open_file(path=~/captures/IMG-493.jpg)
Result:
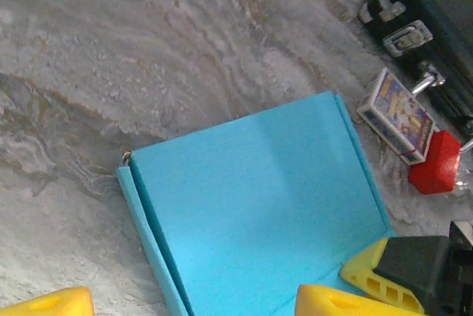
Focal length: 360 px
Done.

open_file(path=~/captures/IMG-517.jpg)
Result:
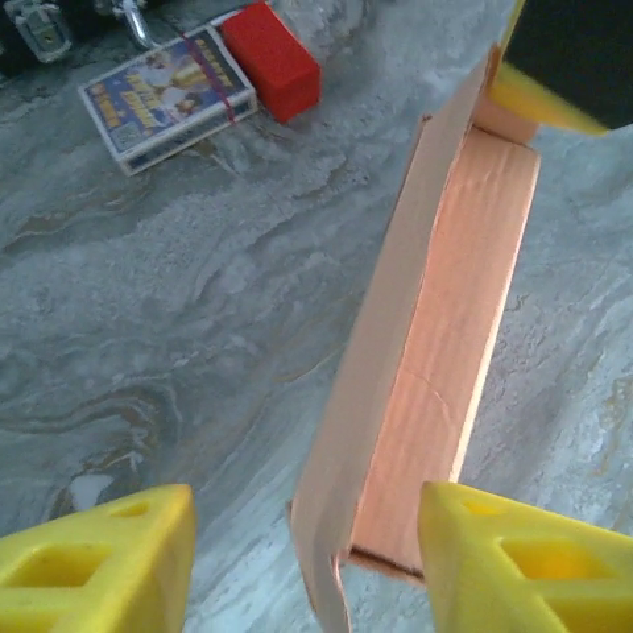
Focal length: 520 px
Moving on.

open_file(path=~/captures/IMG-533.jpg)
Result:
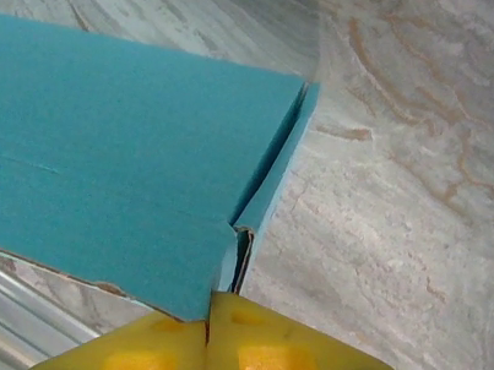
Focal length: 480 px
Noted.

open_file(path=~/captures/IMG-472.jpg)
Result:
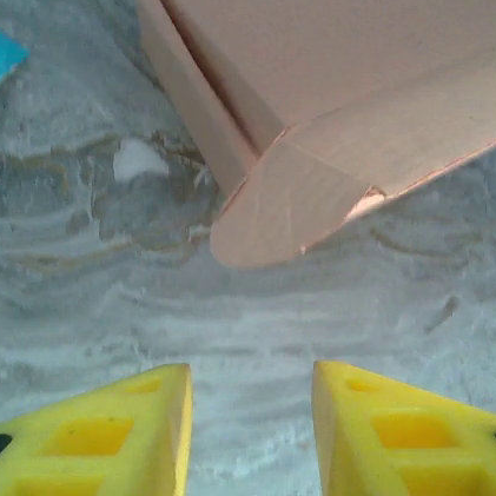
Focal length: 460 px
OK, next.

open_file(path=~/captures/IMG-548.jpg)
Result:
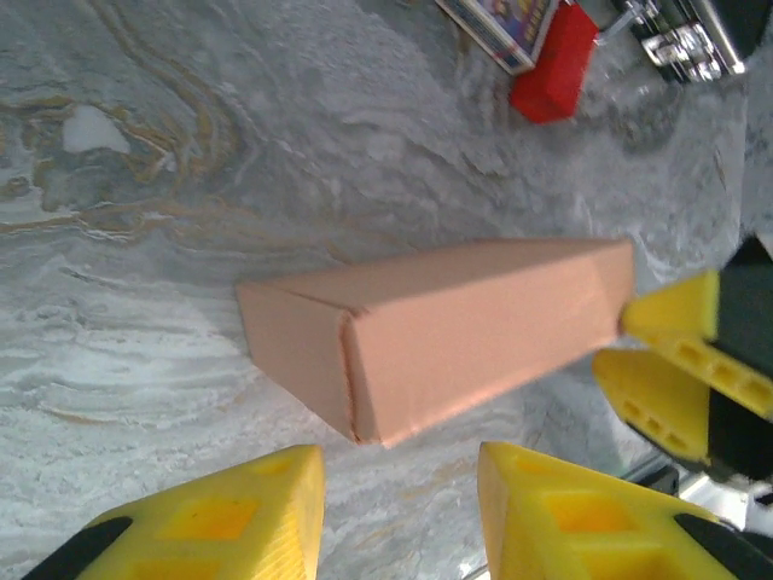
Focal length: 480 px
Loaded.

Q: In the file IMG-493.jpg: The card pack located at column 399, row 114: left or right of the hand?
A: Right
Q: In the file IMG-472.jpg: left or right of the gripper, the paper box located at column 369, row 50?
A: Right
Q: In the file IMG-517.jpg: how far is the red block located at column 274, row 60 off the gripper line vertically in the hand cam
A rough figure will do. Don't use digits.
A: Up eight centimetres
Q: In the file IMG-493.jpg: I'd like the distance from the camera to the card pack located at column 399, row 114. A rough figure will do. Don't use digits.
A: Thirty-six centimetres
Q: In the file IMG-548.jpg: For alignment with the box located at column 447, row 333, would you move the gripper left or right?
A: Right
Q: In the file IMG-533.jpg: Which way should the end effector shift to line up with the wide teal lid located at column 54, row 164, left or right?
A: Left
